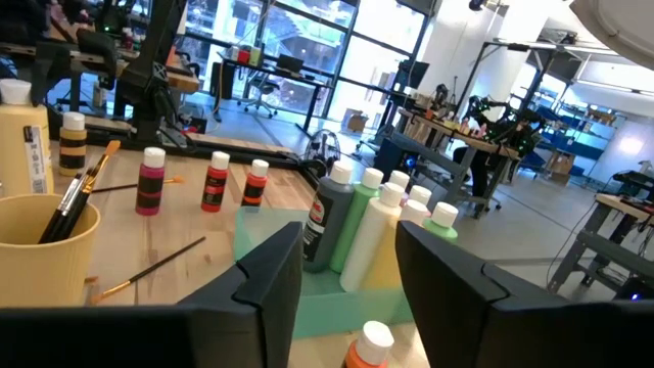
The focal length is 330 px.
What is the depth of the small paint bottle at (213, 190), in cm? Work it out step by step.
Real size ≈ 10.4 cm
Endpoints: (209, 212), (221, 151)
Apparent size = √((221 − 209)² + (212 − 151)²) = 62 px
Depth = focal length × real size ÷ apparent size = 330 × 10.4 ÷ 62 = 55.4 cm
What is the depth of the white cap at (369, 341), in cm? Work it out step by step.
Real size ≈ 2.6 cm
Endpoints: (359, 336), (389, 350)
Apparent size = √((389 − 359)² + (350 − 336)²) = 33 px
Depth = focal length × real size ÷ apparent size = 330 × 2.6 ÷ 33 = 26.0 cm
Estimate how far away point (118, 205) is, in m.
0.495
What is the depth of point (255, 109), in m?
4.962
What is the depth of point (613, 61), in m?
4.806
